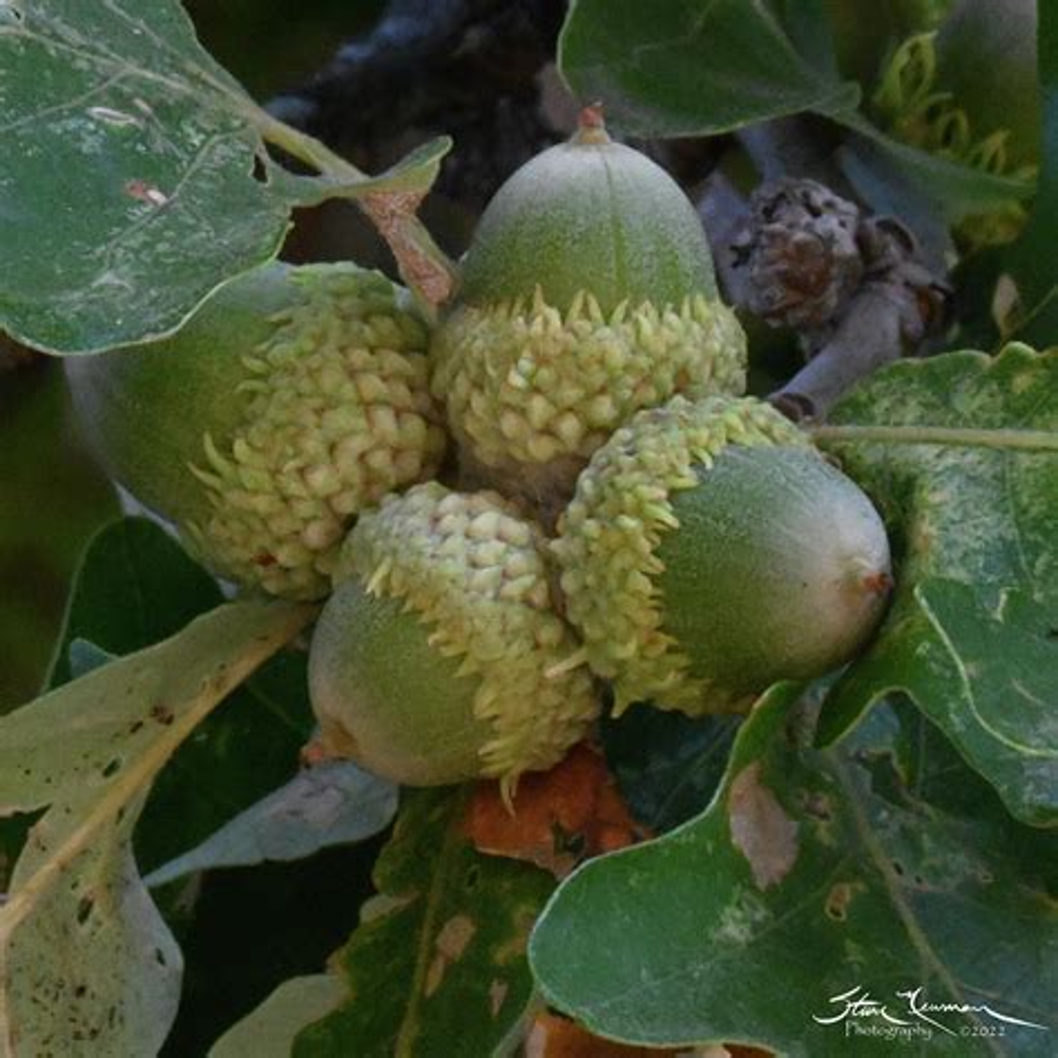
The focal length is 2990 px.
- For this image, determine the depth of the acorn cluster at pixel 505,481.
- The acorn cluster at pixel 505,481 has a depth from the camera of 19.8 cm.
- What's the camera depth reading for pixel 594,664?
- Pixel 594,664 appears at a camera distance of 19.1 cm.
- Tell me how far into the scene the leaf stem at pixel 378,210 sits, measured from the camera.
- Measured from the camera, the leaf stem at pixel 378,210 is 19.4 cm away.
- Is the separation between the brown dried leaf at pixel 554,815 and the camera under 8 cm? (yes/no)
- no
